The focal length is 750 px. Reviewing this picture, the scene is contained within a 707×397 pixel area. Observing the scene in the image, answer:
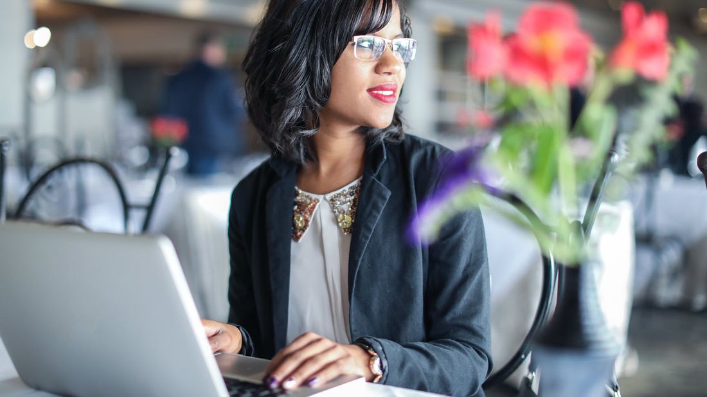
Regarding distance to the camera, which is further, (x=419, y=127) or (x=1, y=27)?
(x=419, y=127)

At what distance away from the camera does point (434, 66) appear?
12.7 meters

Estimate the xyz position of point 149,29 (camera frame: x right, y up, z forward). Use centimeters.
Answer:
(-378, 314, 1391)

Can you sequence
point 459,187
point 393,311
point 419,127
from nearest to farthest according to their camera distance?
point 459,187, point 393,311, point 419,127

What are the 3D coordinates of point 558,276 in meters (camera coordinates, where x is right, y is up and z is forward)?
(0.34, -0.13, 1.26)

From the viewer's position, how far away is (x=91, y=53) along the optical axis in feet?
31.6

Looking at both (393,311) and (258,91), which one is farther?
(258,91)

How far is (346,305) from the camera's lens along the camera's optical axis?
123 cm

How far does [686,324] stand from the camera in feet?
13.8

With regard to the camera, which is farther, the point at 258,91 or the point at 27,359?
the point at 258,91

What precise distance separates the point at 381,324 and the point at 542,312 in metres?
0.26

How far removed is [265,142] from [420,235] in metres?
0.41

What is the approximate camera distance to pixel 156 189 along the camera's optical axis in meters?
1.87

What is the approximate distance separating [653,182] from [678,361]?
3.84ft

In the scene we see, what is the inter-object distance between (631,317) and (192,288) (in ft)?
8.40

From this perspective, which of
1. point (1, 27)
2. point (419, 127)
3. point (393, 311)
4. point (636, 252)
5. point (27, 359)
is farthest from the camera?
point (419, 127)

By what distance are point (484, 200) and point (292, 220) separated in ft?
2.41

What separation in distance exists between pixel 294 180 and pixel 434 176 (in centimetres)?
26

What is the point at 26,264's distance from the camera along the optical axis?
73 cm

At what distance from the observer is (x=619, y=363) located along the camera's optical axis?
10.1 feet

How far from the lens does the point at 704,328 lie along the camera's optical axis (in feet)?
13.5

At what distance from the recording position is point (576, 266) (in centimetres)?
58

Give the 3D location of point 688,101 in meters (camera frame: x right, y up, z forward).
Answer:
(2.58, 0.75, 5.77)
